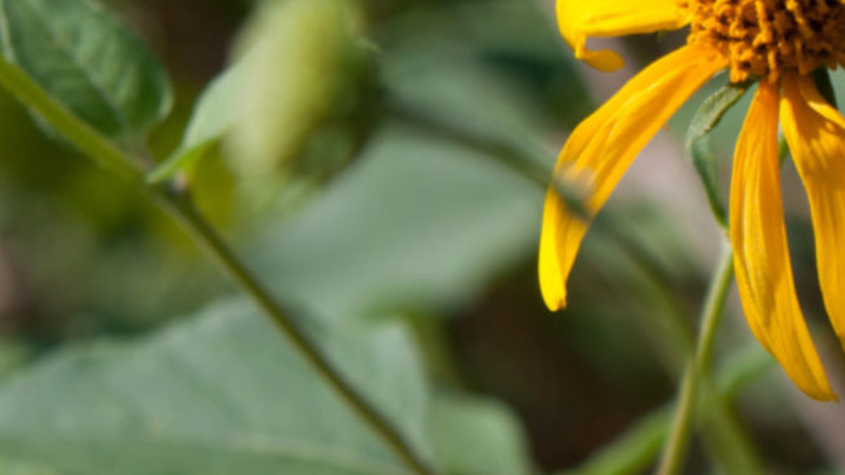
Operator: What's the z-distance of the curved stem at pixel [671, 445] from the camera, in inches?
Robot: 7 inches, roughly.
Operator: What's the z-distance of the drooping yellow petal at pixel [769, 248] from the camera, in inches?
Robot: 7 inches, roughly.
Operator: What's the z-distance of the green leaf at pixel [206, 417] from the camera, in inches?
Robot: 8 inches, roughly.
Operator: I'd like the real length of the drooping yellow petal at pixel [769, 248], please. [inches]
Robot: Best guess, 1 inch.
